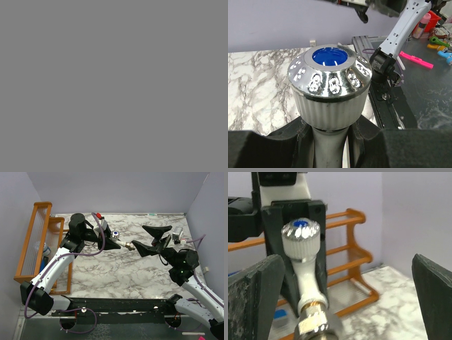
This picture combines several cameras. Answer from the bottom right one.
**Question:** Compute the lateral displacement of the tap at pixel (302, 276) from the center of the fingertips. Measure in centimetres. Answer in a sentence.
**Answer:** The lateral offset of the tap at pixel (302, 276) from the gripper fingertips is 4.9 centimetres to the left.

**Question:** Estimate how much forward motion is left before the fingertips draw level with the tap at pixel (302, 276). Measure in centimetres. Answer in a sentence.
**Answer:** The approach depth from the fingertips to the tap at pixel (302, 276) is about 3.2 centimetres.

